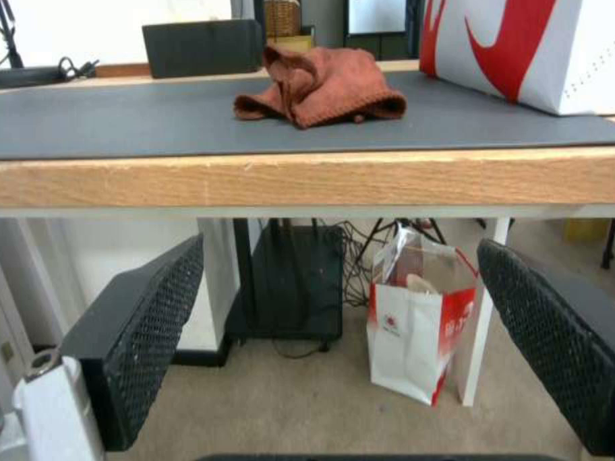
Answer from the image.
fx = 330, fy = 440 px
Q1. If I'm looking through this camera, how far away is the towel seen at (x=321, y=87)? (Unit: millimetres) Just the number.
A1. 261

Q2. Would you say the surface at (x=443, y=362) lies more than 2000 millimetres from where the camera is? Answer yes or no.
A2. No

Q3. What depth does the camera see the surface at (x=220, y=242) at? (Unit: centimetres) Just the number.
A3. 115.2

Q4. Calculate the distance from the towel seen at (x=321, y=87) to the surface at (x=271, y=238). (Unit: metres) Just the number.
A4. 1.329

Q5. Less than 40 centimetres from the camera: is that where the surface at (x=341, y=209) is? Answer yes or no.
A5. Yes

